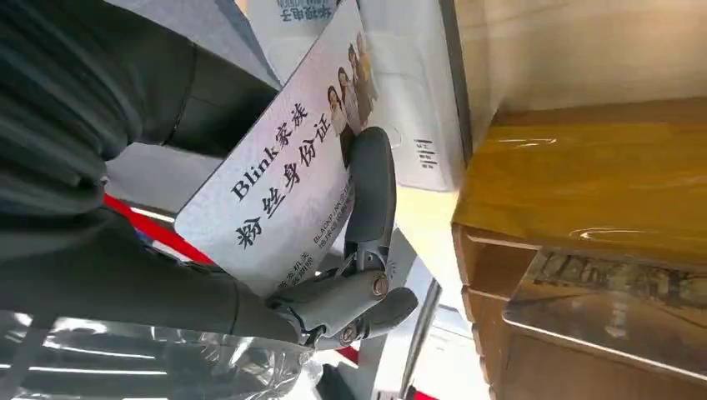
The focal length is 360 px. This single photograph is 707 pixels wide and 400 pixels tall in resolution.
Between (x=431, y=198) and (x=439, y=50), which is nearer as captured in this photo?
(x=439, y=50)

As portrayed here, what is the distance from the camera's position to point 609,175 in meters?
0.132

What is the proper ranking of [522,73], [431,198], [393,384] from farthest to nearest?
[393,384] → [431,198] → [522,73]

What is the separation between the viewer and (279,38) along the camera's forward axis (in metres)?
0.169

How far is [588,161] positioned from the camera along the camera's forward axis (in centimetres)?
13.9

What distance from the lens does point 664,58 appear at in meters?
0.125

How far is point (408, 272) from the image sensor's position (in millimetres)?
1331

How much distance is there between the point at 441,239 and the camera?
334 mm

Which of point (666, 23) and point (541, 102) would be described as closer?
point (666, 23)

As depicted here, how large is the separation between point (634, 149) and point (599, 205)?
27 millimetres

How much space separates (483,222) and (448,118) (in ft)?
0.158

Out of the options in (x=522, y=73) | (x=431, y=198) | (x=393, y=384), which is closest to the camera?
(x=522, y=73)

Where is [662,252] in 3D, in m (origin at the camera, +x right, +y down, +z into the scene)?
(0.095, 0.015, 0.110)

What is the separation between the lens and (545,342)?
22.2 centimetres

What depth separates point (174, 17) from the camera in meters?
1.449

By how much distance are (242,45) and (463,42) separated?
147.6 centimetres

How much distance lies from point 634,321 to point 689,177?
0.059 m

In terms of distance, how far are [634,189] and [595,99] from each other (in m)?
0.046

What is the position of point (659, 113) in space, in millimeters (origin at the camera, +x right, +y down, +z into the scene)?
(116, -34, 136)

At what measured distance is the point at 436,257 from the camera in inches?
14.87

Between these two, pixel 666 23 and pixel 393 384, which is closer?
pixel 666 23

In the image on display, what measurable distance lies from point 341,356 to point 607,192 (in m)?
1.267

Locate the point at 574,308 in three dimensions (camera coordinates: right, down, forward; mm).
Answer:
(63, 30, 103)
